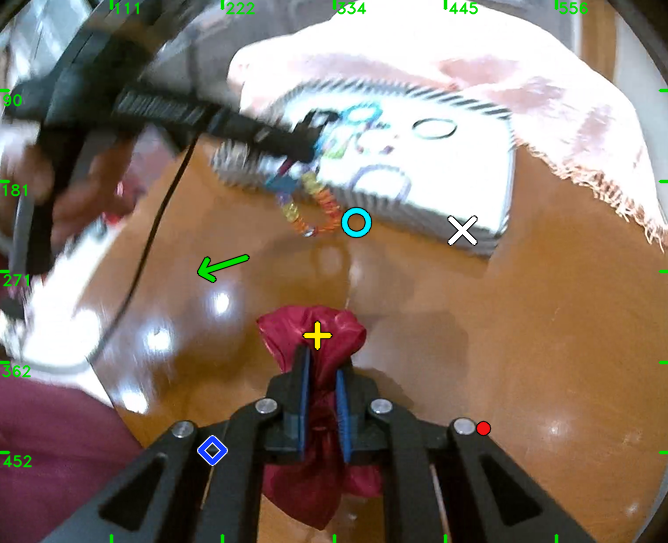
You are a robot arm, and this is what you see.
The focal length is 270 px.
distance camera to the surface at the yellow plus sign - 119 mm
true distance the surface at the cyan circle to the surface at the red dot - 200 mm
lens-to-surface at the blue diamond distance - 58 mm
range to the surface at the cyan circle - 245 mm
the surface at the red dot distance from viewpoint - 139 mm
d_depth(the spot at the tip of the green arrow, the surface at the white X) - 62 mm
